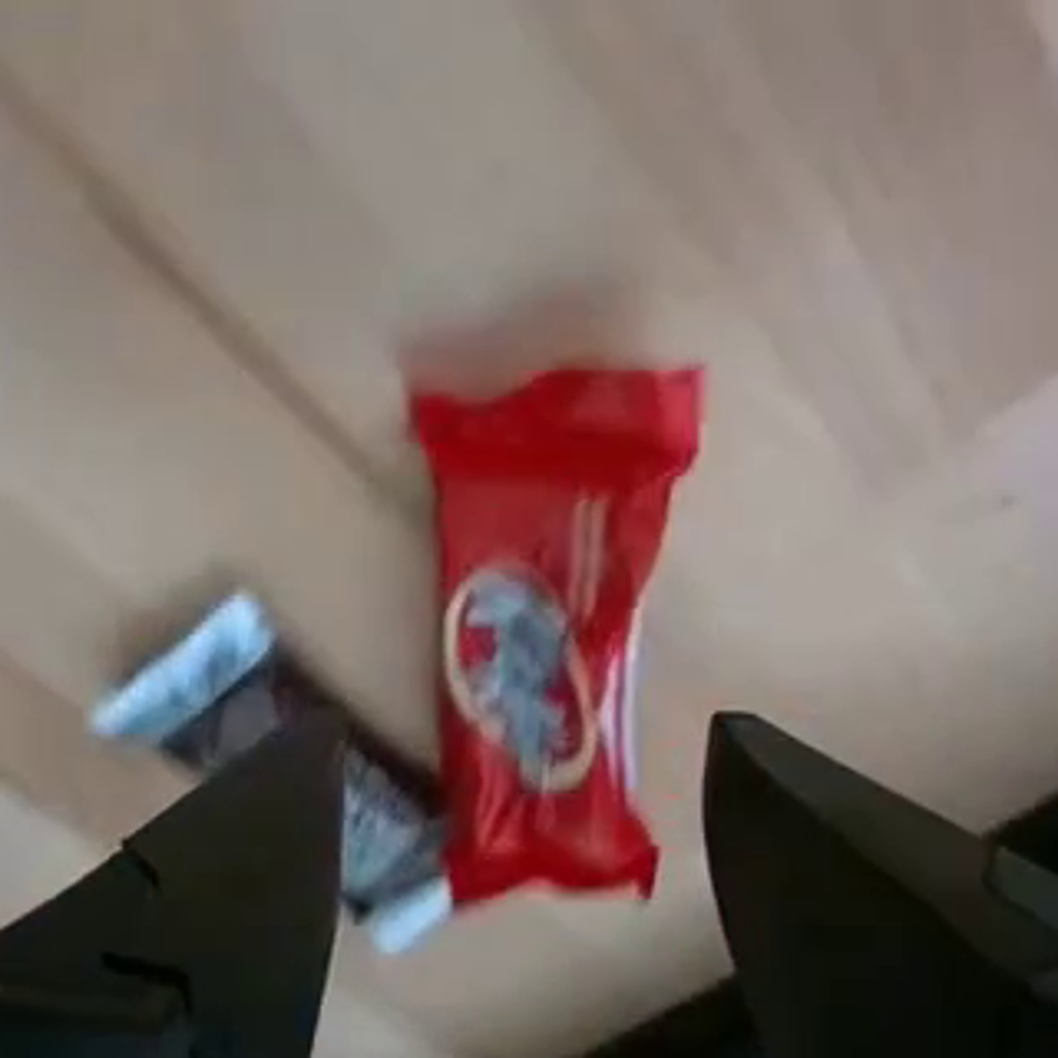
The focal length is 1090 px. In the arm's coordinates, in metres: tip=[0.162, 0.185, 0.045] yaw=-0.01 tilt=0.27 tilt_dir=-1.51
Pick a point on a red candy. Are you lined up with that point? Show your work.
Red candy: pixel (560, 461)
Going straight down, the gripper lands at: (525, 550)
Offset right in the image ≈ 0.004 m
Offset up in the image ≈ 0.012 m
Image right, in the arm's axes = (cos(yaw), sin(yaw)) = (cos(-0.01), sin(-0.01)) = (1.000, -0.010)
Image up, in the arm's axes = (-sin(yaw), cos(yaw)) = (0.010, 1.000)
Move = offset right * image right + offset up * image up = 0.004 * (1.000, -0.010) + 0.012 * (0.010, 1.000) = (0.004, 0.012) m
Goal = tip + move = (0.162, 0.185) + (0.004, 0.012) = (0.166, 0.197) m
Length of the move = sqrt(0.004^2 + 0.012^2) = 0.013 m
Lined up (within 0.02 m)? 0.013 < 0.02, so yes
